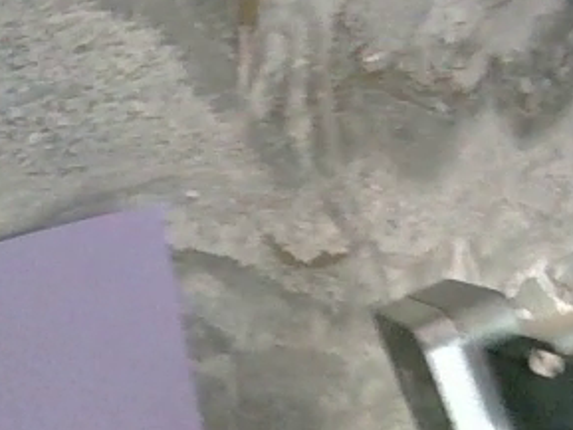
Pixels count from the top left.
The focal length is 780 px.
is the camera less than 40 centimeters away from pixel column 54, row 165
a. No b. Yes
b.
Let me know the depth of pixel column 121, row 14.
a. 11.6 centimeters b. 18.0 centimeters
b.
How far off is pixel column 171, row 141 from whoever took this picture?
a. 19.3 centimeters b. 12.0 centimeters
a.
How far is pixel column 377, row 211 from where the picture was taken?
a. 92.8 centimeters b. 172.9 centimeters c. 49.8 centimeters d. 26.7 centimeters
d.
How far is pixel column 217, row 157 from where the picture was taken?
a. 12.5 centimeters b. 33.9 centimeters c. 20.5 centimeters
c.
